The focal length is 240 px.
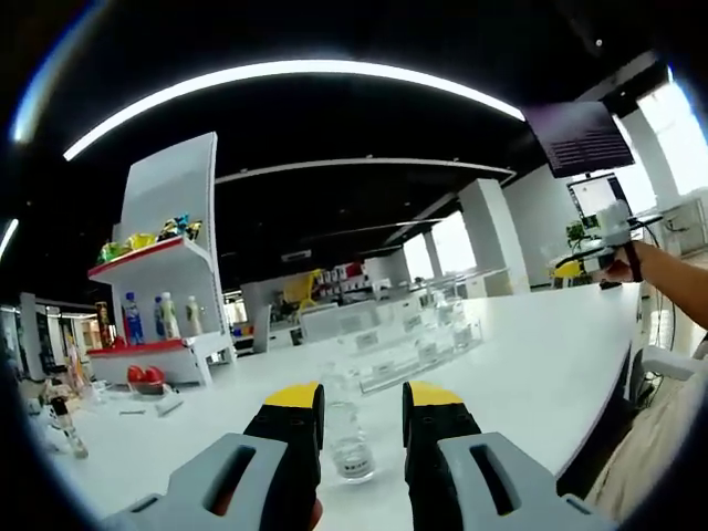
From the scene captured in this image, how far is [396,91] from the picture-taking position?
6.700ft

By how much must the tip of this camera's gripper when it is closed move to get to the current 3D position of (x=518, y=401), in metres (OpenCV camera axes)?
(0.213, 0.127, 0.101)

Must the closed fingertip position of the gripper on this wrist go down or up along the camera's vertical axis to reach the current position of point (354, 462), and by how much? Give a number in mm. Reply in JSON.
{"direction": "down", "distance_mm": 137}

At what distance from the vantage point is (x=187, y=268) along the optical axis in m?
0.855

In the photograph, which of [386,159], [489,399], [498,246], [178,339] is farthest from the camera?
[498,246]

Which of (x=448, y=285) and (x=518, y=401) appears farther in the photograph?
(x=448, y=285)

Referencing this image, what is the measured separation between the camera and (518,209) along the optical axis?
4484mm

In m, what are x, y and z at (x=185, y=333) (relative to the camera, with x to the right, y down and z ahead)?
(-0.810, 0.296, 0.824)

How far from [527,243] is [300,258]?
557.2 cm

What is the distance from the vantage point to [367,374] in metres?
0.429

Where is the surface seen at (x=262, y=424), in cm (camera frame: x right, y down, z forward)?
(-3.4, 5.3, 6.3)

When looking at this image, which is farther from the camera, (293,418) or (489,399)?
(489,399)

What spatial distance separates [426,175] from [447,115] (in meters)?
1.458

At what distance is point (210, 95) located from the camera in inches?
55.24

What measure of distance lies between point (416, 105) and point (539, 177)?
3.506 m

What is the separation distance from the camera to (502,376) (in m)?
0.310

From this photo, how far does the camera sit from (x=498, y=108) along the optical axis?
1895 mm

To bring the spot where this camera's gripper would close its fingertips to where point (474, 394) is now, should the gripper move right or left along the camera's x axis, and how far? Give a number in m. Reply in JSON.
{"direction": "right", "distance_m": 0.177}

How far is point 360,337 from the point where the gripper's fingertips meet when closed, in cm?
37.9

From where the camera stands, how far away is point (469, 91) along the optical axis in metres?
1.656

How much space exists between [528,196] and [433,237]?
2653 mm

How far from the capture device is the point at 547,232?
3854mm

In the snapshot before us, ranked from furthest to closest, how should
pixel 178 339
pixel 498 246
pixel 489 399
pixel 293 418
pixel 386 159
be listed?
1. pixel 498 246
2. pixel 386 159
3. pixel 178 339
4. pixel 489 399
5. pixel 293 418

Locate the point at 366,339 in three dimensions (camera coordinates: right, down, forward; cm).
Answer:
(1.2, 15.1, 49.3)

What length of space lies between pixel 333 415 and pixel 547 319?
23.65 inches

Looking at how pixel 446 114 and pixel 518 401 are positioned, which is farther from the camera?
pixel 446 114

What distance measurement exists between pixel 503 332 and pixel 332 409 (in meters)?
0.525
